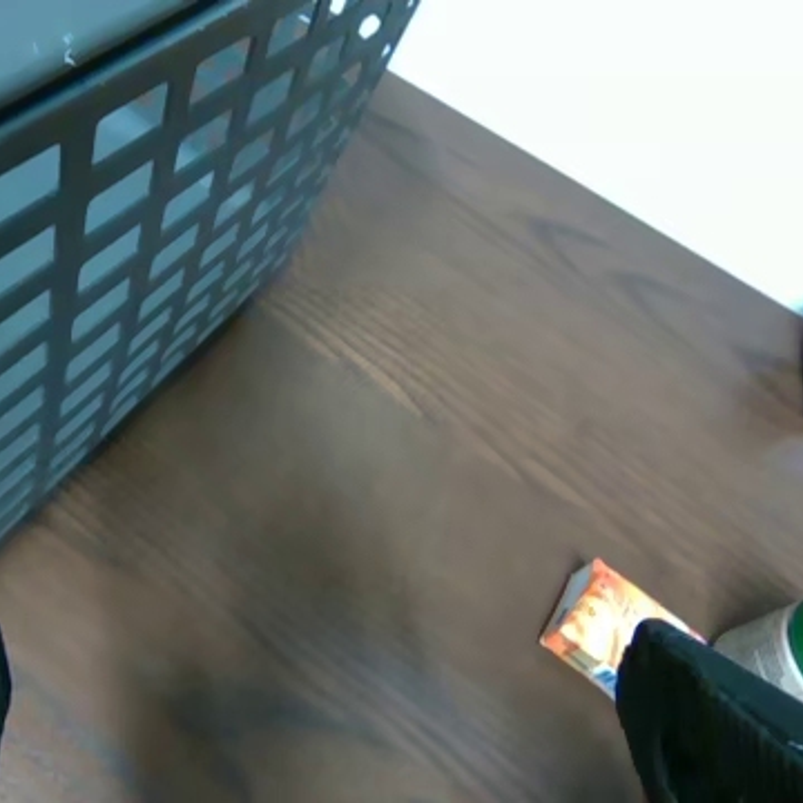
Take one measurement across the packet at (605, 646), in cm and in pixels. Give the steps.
Physical size ≈ 5.4 cm
Edges: (584, 675), (646, 593)
Size in pixels = √((646 − 584)² + (675 − 593)²) = 103 px
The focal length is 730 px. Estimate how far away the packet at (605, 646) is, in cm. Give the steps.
Distance = focal length × physical size / size in pixels = 730 × 5.4 / 103 = 38.3 cm
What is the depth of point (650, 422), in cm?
49.7
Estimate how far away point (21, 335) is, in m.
0.181
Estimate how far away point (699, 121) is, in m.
0.566
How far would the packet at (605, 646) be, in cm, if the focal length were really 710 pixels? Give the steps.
Distance = focal length × physical size / size in pixels = 710 × 5.4 / 103 = 37.2 cm
